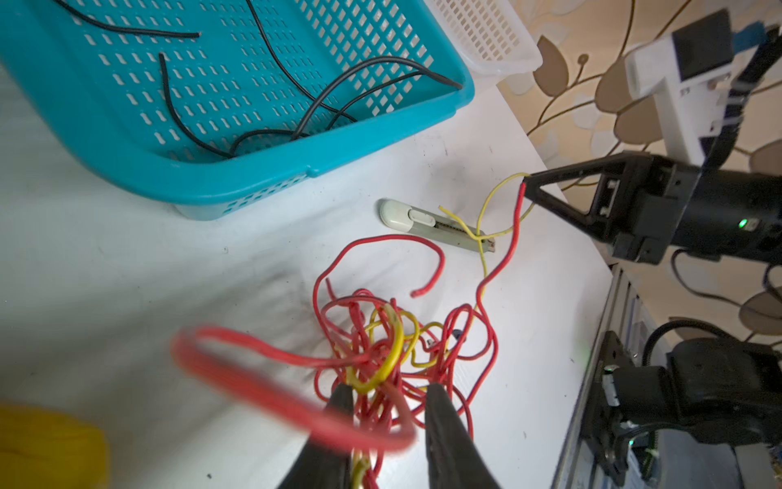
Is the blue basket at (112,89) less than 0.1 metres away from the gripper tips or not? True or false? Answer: False
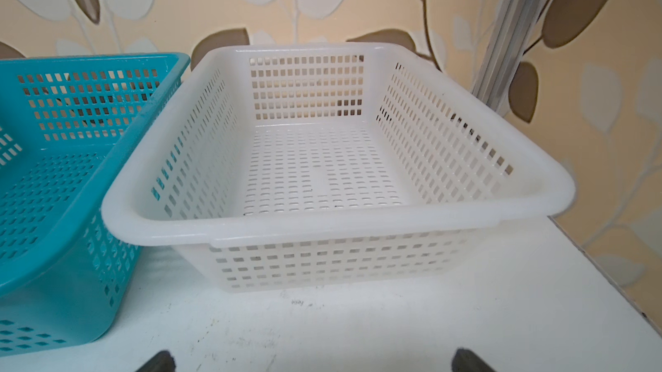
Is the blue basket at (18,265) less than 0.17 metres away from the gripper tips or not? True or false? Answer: True
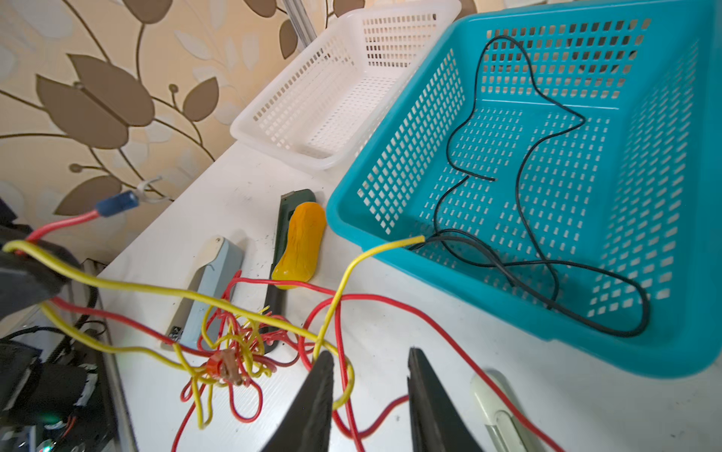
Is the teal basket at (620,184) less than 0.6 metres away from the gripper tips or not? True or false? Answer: True
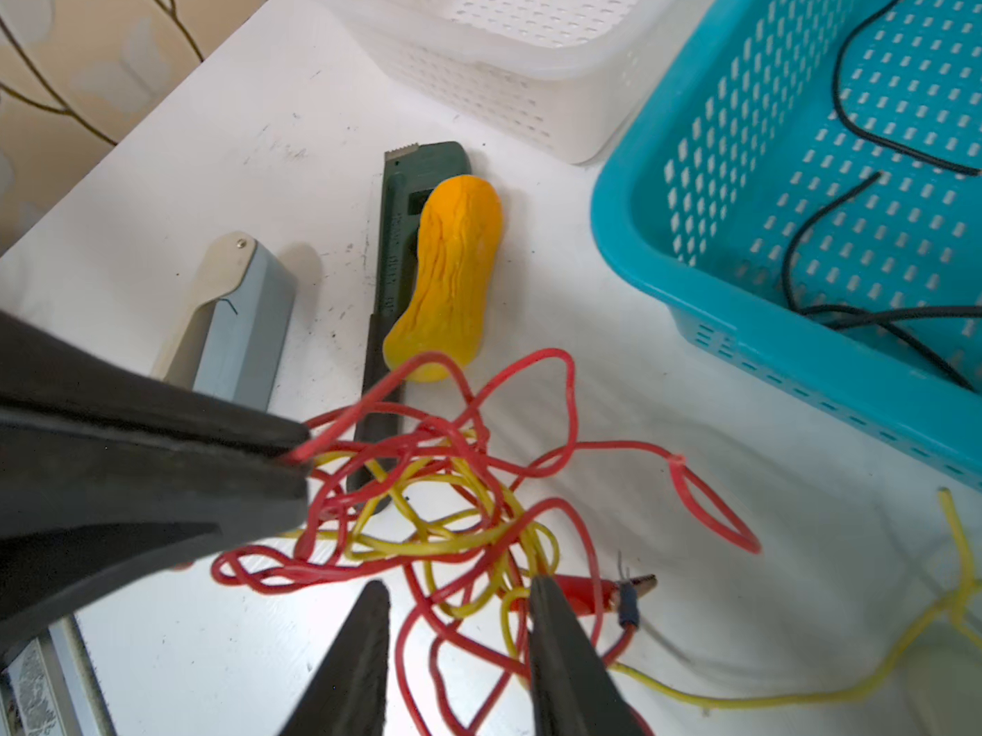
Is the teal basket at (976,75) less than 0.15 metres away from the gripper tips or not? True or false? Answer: False
